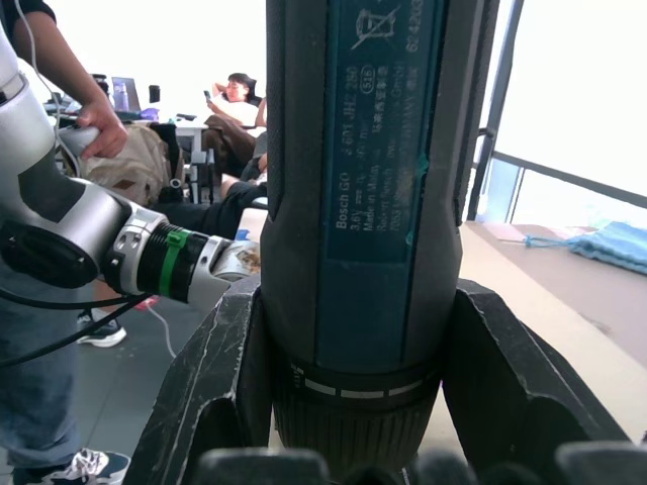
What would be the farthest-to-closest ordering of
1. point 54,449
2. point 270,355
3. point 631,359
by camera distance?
point 54,449 > point 631,359 > point 270,355

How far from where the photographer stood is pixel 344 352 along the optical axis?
0.227ft

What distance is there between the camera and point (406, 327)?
2.69 inches

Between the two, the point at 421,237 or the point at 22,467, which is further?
the point at 22,467

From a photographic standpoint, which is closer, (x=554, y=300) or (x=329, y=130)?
(x=329, y=130)

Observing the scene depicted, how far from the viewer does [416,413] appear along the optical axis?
0.080m

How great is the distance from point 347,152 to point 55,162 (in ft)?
0.989

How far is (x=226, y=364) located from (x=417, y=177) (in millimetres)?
40

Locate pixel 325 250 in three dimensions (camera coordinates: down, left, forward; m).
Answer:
(0.002, 0.000, 0.064)

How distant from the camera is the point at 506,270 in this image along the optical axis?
0.554m

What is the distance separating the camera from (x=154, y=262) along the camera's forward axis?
292 mm

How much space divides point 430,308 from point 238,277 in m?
0.231

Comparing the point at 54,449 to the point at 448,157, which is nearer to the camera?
the point at 448,157

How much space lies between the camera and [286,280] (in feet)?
0.224

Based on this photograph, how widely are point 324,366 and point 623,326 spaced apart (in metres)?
0.487

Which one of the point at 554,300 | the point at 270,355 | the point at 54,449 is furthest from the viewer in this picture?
the point at 54,449

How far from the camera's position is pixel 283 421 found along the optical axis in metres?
0.087

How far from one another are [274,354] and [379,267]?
0.030 m

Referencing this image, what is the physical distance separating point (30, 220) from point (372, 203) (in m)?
0.294

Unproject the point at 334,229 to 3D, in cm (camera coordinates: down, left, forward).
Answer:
(-0.2, -0.1, 6.3)

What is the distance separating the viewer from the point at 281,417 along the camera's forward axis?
0.287 ft

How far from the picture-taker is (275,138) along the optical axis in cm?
6.4

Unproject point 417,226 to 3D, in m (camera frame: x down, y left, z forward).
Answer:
(-0.002, -0.014, 0.062)
